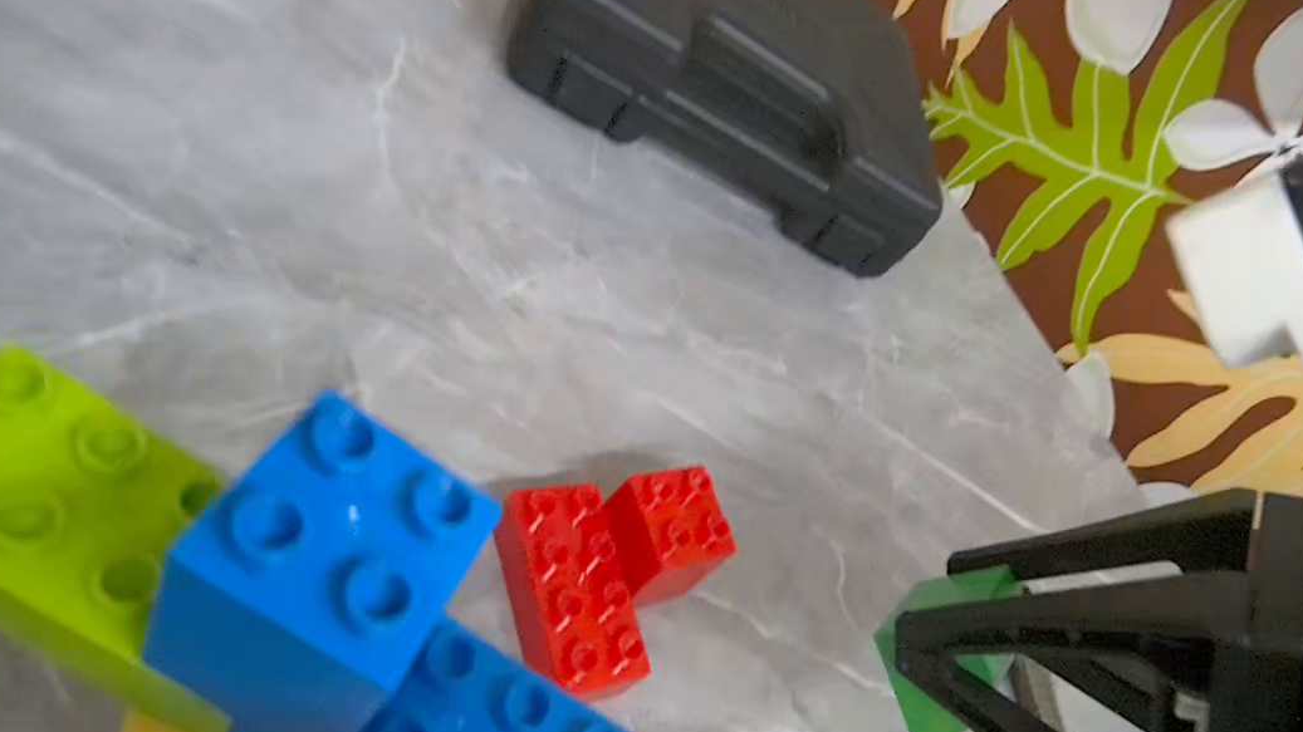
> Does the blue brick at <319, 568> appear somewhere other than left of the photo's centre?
No.
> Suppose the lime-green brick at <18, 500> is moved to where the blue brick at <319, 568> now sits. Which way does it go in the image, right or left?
Right.
